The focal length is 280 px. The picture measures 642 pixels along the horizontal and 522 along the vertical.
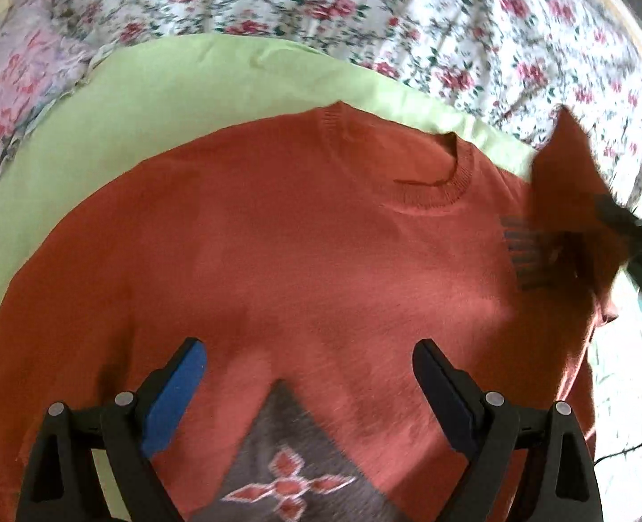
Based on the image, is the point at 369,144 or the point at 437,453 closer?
the point at 437,453

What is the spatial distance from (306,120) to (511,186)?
0.258 meters

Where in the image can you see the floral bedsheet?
(404, 21)

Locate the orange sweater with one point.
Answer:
[296,249]

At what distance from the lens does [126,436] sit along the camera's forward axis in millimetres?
47

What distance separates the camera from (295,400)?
14.4cm

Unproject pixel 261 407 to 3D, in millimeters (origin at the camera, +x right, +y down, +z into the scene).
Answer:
(-32, 82, 137)

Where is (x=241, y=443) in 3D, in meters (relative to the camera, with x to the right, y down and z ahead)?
(-0.044, 0.103, 0.127)

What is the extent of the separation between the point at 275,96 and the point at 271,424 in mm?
277

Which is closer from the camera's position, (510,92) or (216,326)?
(216,326)

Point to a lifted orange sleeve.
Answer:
(570,173)

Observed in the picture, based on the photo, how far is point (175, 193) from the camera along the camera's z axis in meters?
0.183

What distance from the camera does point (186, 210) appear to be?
0.583 ft

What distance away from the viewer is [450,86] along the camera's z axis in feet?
0.880

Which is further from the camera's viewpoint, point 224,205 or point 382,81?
point 382,81

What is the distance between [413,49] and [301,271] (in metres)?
0.278

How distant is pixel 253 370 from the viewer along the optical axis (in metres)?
0.143

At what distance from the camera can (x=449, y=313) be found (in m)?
0.206

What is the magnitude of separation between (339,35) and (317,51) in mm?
34

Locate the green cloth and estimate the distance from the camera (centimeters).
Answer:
[144,111], 20.4 centimeters

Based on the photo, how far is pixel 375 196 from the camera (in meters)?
0.232
